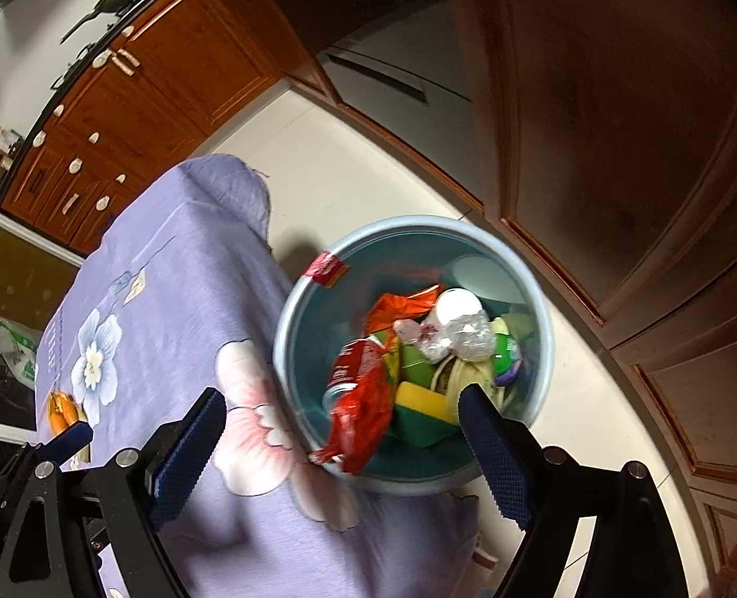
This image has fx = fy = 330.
farther target (pixel column 180, row 308, pixel column 562, row 233): Pixel column 562, row 233.
farther target (pixel column 116, row 227, pixel column 242, row 429): Pixel column 116, row 227.
farther target (pixel column 151, row 464, pixel column 549, row 239): Pixel column 549, row 239.
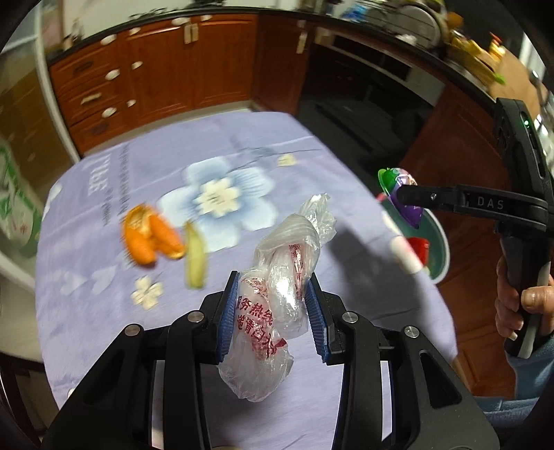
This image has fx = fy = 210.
farther target (pixel column 323, row 132, pixel column 138, row 296): Pixel column 323, row 132.
farther target (pixel column 318, row 313, pixel column 327, row 127): Pixel column 327, row 127.
farther target (pixel column 338, row 213, pixel column 271, row 123): Pixel column 271, row 123.
